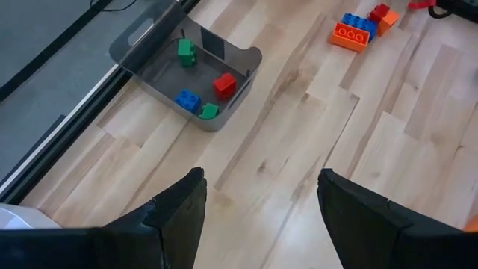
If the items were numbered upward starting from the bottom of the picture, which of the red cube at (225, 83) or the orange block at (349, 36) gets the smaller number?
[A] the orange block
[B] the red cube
[B] the red cube
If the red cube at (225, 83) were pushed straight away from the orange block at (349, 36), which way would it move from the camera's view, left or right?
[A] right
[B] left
[B] left
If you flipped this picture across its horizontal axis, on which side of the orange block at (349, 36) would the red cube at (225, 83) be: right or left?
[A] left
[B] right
[A] left
